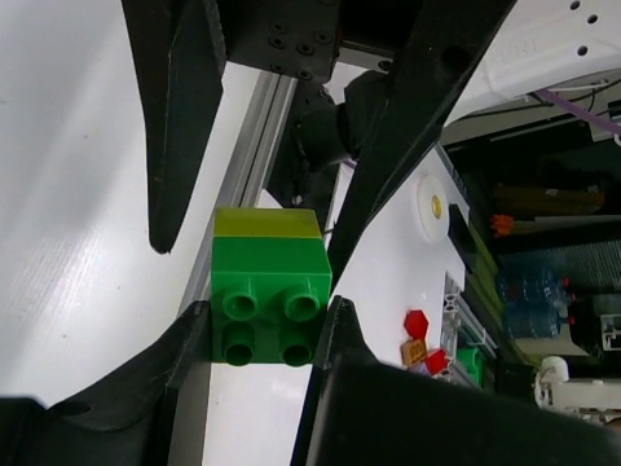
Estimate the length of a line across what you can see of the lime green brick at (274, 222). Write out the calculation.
True size ≈ 3.1 cm
Opposite edges: (215, 221), (317, 224)
Size in pixels = √((317 - 215)² + (224 - 221)²) = 102 px
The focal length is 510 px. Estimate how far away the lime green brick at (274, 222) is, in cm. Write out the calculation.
Depth = focal length · true size / size in pixels = 510 · 3.1 / 102 = 15.5 cm
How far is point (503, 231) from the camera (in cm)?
409.8
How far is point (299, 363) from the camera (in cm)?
14.3
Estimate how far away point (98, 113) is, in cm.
39.2
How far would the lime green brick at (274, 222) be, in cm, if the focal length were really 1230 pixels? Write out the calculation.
Depth = focal length · true size / size in pixels = 1230 · 3.1 / 102 = 37.4 cm
